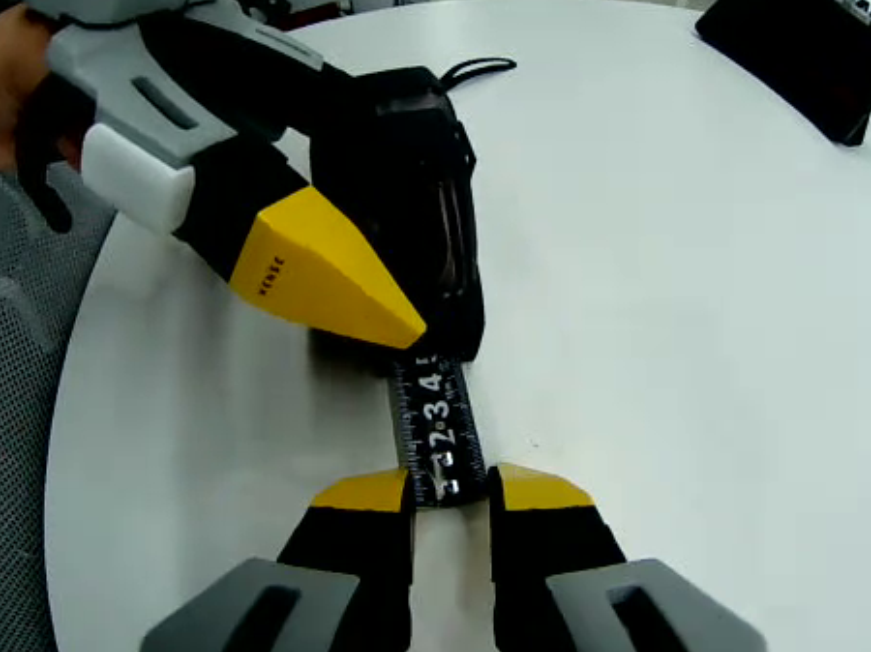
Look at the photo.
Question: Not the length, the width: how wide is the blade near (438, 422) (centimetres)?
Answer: 2.4 centimetres

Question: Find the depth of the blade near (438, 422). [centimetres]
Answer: 11.9 centimetres

